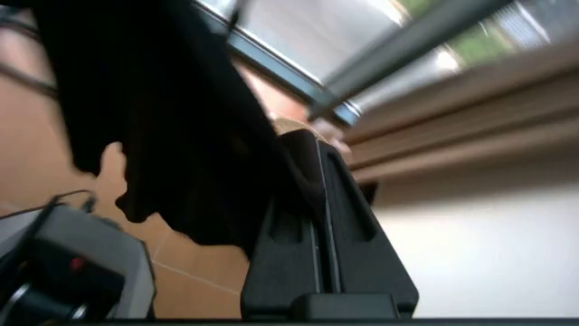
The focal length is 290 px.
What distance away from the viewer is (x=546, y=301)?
2.399 feet

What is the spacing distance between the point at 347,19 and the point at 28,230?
1288mm

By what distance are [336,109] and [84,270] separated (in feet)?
3.730

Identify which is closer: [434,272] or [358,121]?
[434,272]

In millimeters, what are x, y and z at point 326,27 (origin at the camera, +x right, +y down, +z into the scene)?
(158, -600, 1295)

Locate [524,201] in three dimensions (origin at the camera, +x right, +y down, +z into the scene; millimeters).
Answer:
(715, 115, 898)

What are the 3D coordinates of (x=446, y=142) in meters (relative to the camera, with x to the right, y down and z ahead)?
(0.548, -0.075, 1.034)

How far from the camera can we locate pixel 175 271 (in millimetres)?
1138

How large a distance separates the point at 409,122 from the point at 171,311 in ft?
3.818

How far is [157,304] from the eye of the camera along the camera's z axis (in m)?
1.090

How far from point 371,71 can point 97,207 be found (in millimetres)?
1160

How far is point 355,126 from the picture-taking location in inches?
59.17

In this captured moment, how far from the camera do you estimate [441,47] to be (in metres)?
0.895

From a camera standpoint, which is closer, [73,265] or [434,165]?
[73,265]

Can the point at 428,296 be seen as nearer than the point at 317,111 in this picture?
Yes

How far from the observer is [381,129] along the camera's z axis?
1.303 metres

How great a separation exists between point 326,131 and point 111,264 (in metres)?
1.188

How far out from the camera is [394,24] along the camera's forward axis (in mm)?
1157

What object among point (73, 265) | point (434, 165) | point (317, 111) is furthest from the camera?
point (317, 111)

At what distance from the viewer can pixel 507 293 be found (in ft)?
2.653

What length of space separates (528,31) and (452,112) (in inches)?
12.61

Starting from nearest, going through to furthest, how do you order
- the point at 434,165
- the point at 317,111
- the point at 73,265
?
the point at 73,265
the point at 434,165
the point at 317,111

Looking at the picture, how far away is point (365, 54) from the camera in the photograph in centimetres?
128.5
